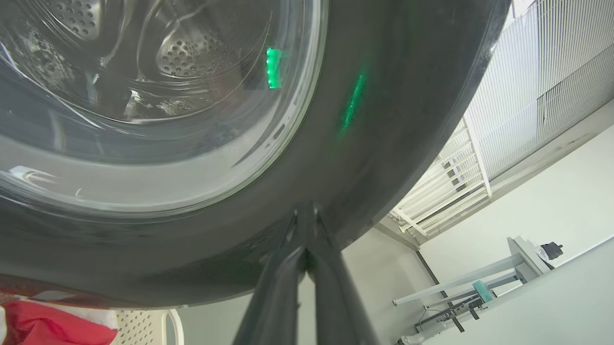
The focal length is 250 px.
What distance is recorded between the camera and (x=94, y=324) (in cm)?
35.0

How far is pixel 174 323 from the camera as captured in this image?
374 millimetres

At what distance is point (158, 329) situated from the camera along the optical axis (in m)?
0.382

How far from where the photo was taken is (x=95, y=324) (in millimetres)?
352

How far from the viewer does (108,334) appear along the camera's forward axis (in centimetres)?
35.8

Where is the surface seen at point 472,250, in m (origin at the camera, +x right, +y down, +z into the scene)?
(1.630, 0.769, 2.350)

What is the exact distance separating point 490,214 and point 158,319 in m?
2.849

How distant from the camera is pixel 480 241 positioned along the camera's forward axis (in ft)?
7.648

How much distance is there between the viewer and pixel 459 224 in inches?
98.36

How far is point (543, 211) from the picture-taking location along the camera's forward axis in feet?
6.915

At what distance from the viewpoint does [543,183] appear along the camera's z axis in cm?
217.8

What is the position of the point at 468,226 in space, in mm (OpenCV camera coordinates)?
(1641, 553, 2447)

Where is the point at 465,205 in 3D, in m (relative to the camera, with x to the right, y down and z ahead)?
(1.638, 0.342, 2.497)
